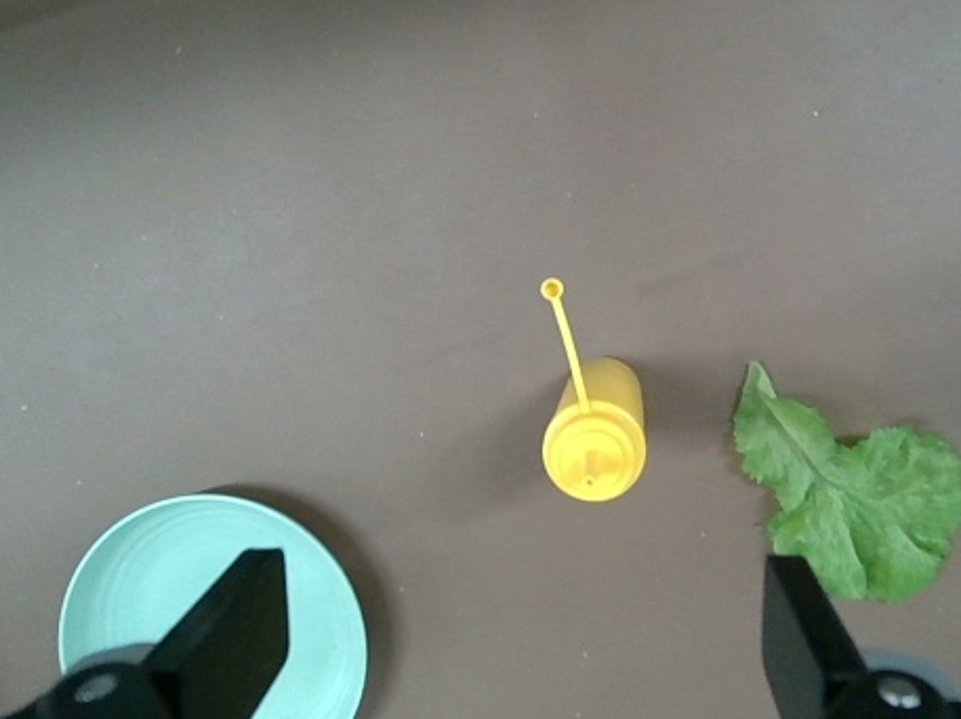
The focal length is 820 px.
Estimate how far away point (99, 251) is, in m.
0.527
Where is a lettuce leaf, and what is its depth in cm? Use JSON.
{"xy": [854, 497], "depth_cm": 49.4}
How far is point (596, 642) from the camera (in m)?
0.519
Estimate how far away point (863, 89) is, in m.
0.494
